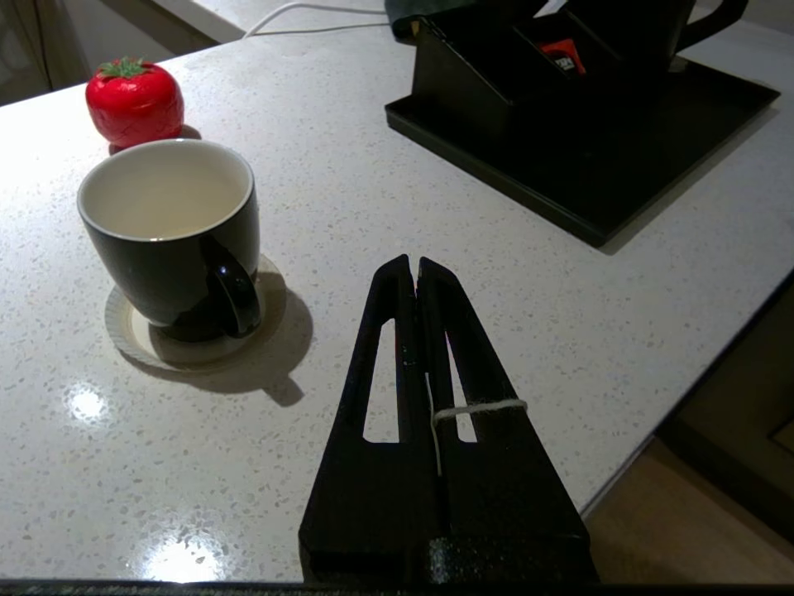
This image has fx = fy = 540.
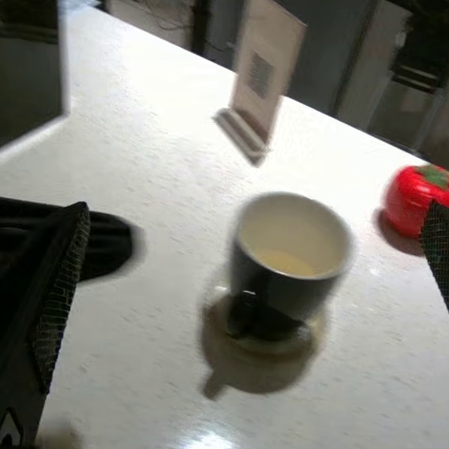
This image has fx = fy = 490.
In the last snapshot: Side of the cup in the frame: right.
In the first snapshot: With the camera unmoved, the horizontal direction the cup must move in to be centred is right.
